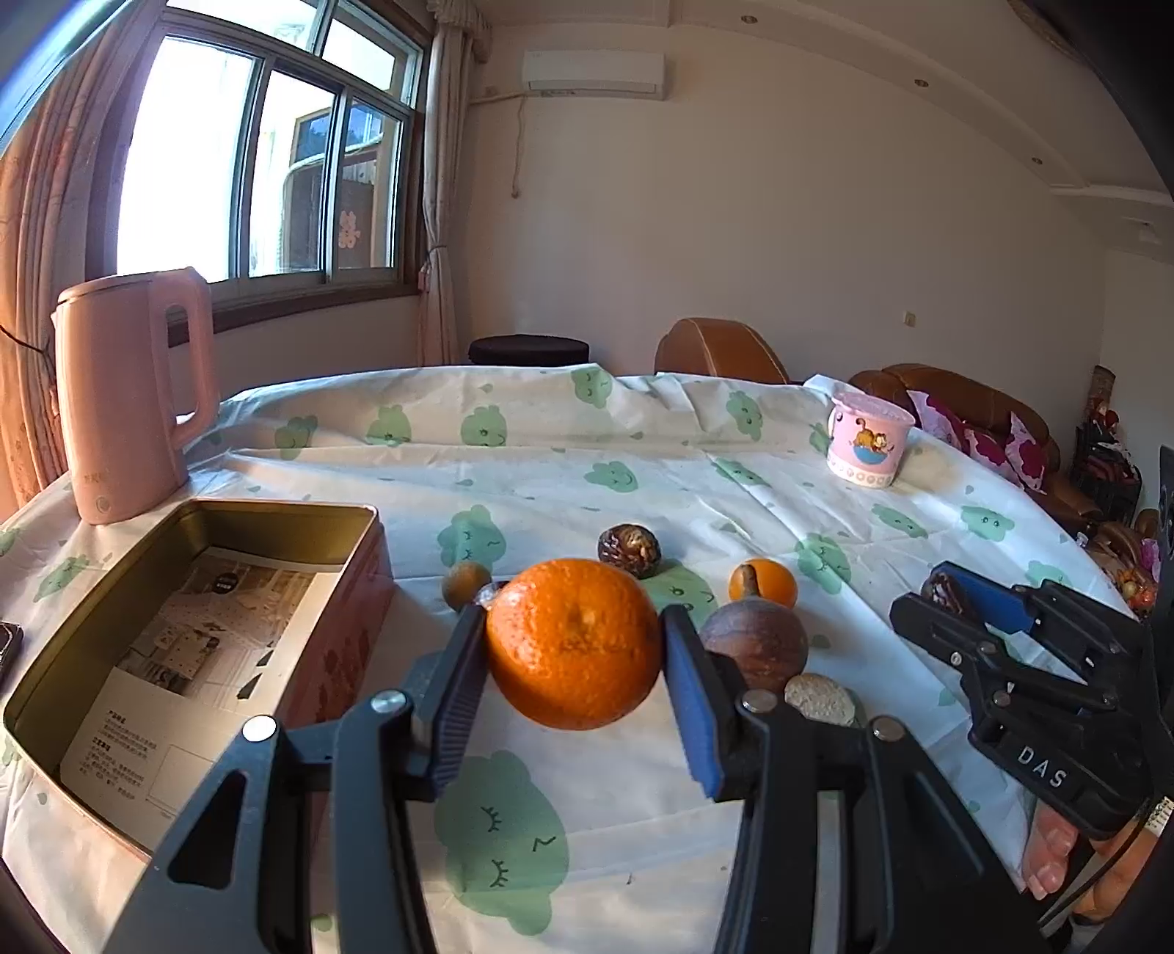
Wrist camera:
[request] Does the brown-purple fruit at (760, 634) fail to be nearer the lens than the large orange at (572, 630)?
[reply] yes
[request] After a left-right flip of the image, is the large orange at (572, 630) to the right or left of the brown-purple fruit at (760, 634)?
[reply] right
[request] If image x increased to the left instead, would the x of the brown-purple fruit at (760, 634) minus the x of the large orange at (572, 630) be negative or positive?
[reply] negative
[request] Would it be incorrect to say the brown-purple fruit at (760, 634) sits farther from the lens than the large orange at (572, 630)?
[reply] no
